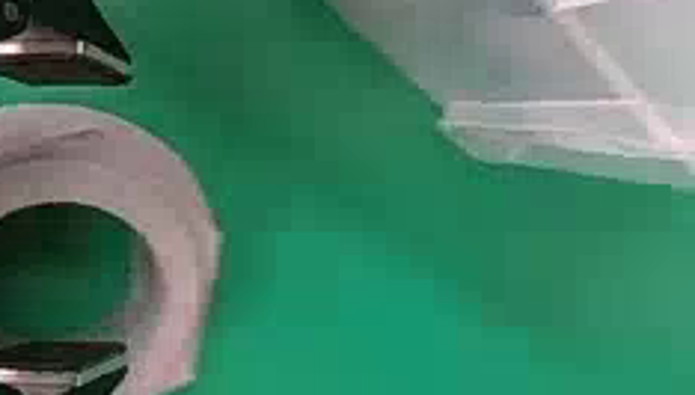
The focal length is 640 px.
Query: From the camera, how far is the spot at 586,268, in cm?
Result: 31.1
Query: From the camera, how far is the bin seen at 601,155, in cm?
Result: 20.2
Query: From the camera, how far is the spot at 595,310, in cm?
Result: 31.7
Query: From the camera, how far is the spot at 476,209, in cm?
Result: 27.9
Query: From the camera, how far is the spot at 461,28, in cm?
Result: 19.4
